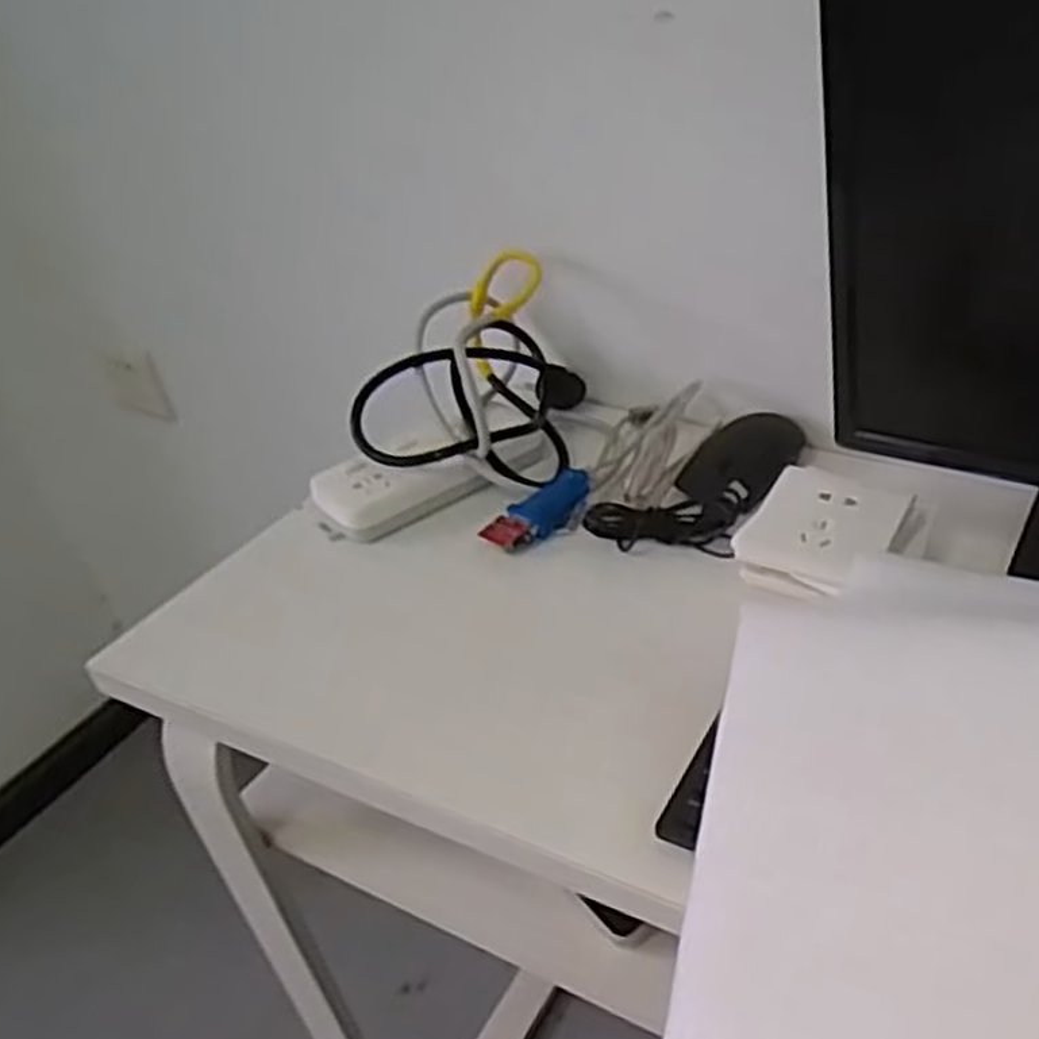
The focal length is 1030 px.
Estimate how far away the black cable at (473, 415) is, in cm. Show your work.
Edges: (350, 435), (563, 436)
Physical span: about 15.6 cm
Span in the image = sqrt((563 - 350)^2 + (436 - 435)^2) = 213 px
Depth = focal length * physical span / span in the image = 1030 * 15.6 / 213 = 75.4 cm
